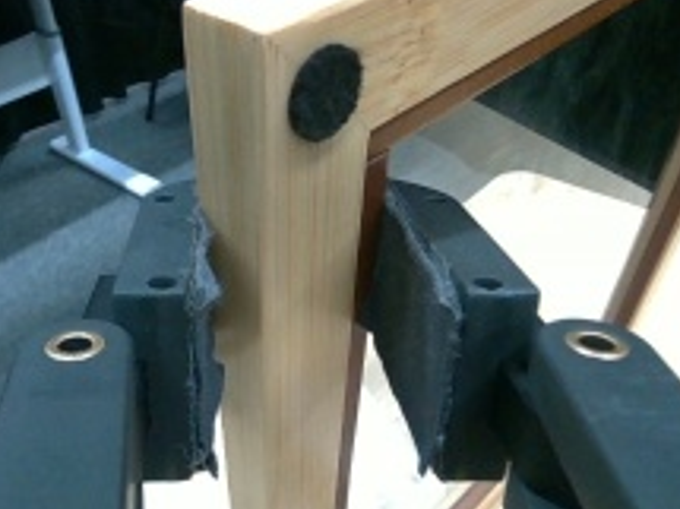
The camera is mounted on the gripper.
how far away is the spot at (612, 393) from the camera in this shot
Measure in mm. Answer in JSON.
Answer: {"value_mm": 70}
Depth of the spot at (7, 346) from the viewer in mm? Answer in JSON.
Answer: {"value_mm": 1370}
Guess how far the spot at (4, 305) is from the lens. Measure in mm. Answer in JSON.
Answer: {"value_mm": 1473}
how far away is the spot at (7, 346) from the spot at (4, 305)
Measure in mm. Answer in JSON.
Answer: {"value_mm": 143}
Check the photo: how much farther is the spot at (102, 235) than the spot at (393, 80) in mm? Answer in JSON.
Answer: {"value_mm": 1590}
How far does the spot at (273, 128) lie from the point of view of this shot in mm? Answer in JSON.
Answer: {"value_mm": 80}
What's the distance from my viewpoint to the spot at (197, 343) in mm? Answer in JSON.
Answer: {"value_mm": 82}
